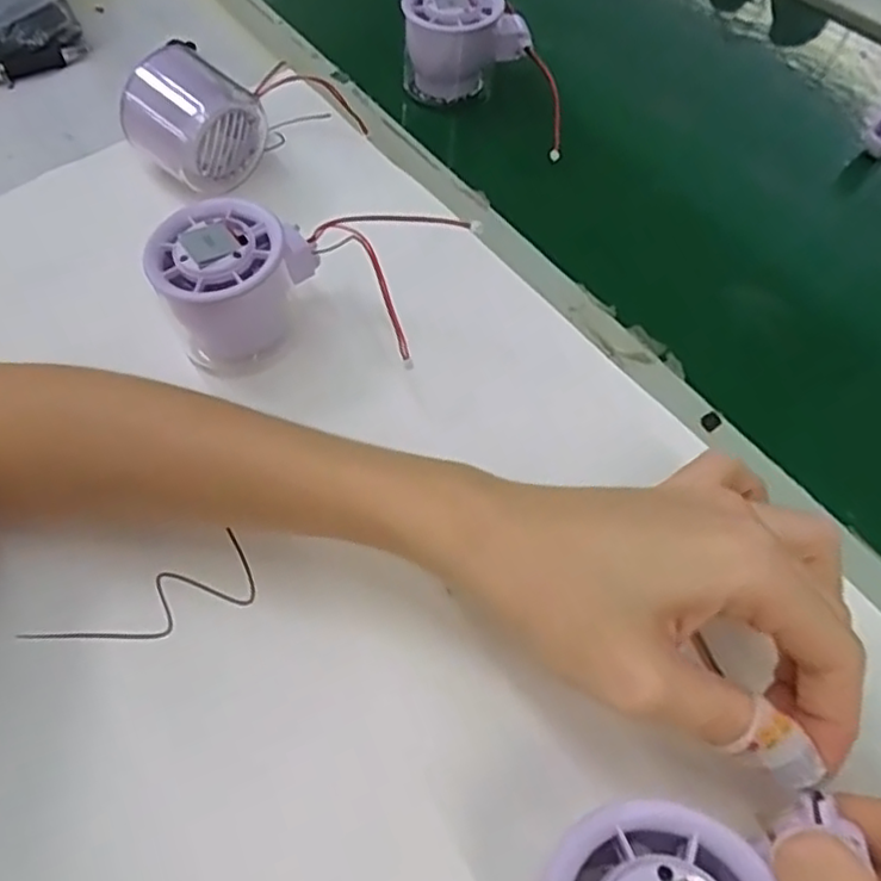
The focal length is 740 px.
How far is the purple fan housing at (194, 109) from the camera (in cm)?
39.8
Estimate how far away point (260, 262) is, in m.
0.30
